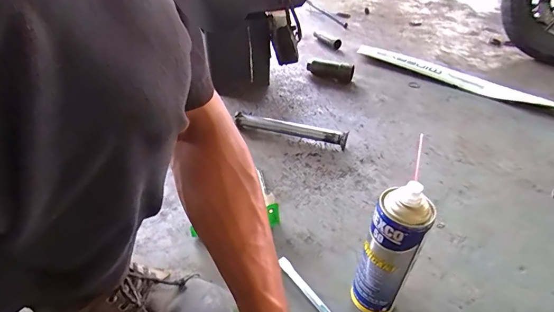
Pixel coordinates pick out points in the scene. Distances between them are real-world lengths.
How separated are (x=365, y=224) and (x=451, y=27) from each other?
51.51 inches

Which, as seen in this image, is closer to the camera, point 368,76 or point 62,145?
point 62,145

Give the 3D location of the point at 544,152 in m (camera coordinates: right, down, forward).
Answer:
(0.645, -0.010, 0.823)

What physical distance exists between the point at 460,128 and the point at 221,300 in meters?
0.751

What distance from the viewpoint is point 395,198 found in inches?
15.33

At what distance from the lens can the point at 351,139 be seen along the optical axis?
840 mm

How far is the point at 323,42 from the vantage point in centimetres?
128.8

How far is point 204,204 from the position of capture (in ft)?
1.044

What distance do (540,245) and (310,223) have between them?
0.409m

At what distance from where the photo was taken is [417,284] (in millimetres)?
528

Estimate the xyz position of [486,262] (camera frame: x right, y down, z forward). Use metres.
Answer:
(0.351, 0.177, 0.572)

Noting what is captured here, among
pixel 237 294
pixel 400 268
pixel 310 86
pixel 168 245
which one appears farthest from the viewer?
pixel 310 86

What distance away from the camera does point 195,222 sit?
0.333 metres

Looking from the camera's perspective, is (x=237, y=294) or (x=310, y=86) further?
(x=310, y=86)

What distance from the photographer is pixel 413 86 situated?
1089mm

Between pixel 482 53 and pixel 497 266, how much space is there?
100.5 centimetres

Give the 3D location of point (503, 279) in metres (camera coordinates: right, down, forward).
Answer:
(0.360, 0.196, 0.543)

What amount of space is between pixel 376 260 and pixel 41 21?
1.351ft

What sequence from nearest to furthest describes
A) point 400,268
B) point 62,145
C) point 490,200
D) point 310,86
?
point 62,145 → point 400,268 → point 490,200 → point 310,86

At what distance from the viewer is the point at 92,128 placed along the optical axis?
14.4 cm

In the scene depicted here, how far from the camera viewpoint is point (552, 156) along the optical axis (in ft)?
2.651

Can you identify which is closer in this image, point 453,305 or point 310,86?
point 453,305

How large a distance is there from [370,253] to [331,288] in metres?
0.124
